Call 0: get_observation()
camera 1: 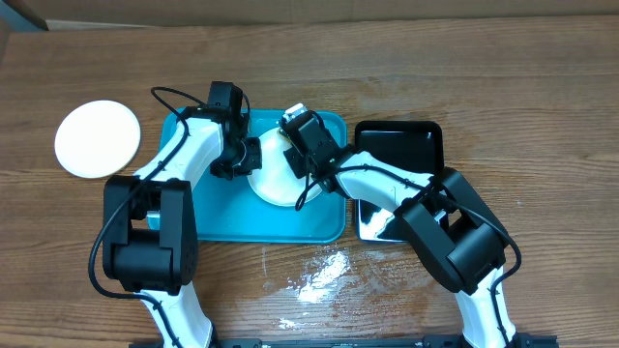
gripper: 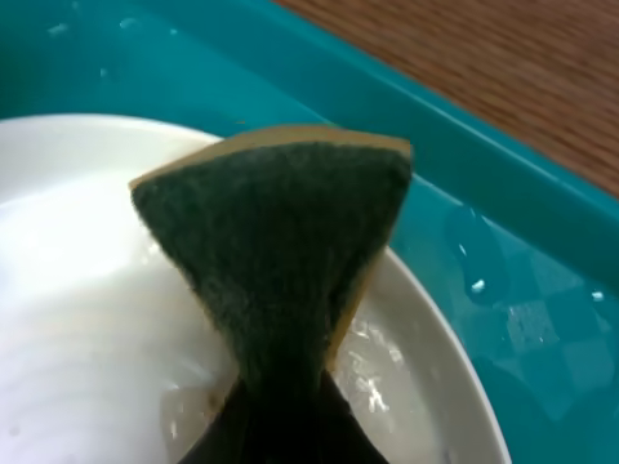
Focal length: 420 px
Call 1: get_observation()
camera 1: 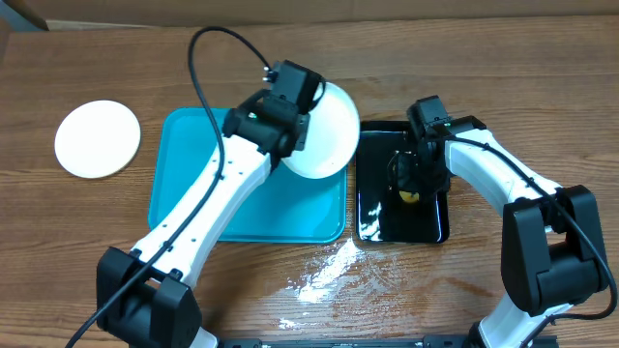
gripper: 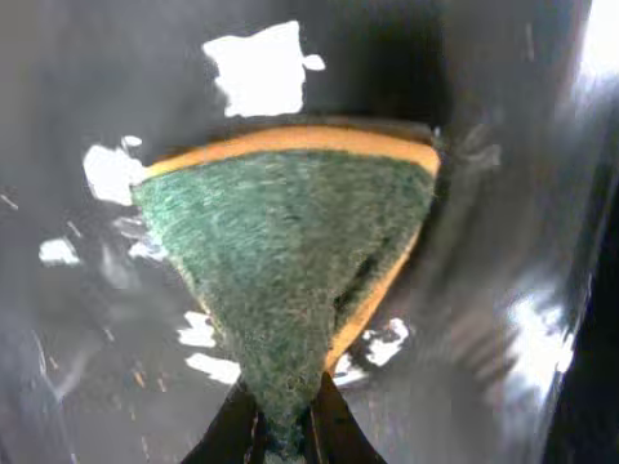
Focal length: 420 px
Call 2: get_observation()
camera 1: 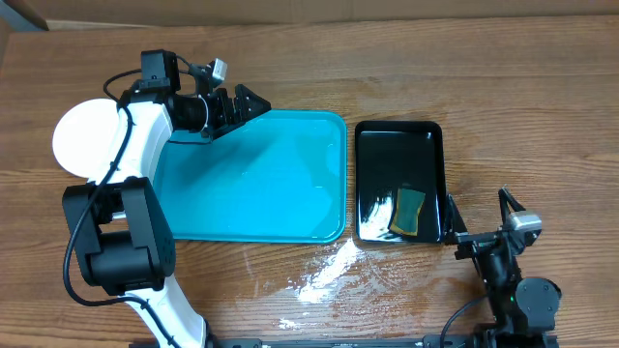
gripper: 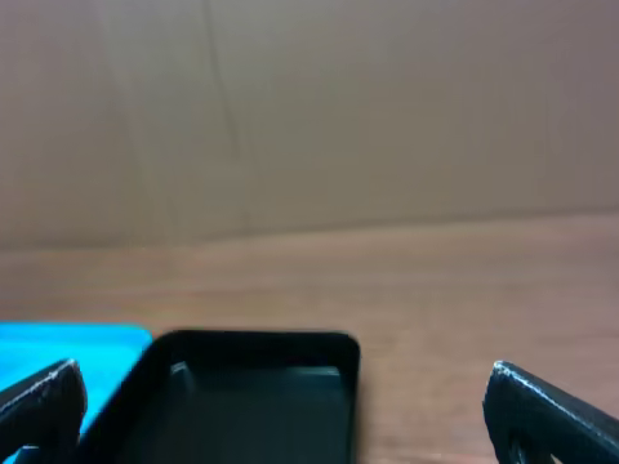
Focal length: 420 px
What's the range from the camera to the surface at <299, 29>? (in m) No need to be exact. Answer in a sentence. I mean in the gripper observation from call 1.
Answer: The depth is 0.08 m.
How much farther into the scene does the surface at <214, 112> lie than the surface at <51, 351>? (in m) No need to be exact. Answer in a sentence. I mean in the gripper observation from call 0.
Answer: The gap is 0.02 m.
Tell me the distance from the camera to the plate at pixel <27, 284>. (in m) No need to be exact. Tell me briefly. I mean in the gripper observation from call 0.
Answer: Close to 0.10 m.
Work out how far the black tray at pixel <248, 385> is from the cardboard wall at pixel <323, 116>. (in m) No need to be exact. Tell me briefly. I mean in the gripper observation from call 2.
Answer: Roughly 0.36 m.
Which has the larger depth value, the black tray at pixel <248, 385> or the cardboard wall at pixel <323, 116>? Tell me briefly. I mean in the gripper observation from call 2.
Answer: Probably the cardboard wall.
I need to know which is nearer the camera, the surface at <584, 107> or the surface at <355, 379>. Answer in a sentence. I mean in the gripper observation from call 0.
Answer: It looks like the surface at <355, 379> is nearer.
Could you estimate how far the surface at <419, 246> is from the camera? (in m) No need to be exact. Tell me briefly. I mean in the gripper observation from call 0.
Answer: About 0.12 m from the camera.
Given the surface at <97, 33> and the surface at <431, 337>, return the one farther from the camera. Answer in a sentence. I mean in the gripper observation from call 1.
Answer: That would be the surface at <431, 337>.
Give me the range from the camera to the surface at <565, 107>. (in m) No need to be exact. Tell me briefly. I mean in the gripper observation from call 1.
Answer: About 0.08 m.
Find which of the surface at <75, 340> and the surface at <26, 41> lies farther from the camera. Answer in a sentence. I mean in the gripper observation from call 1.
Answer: The surface at <75, 340> is further.
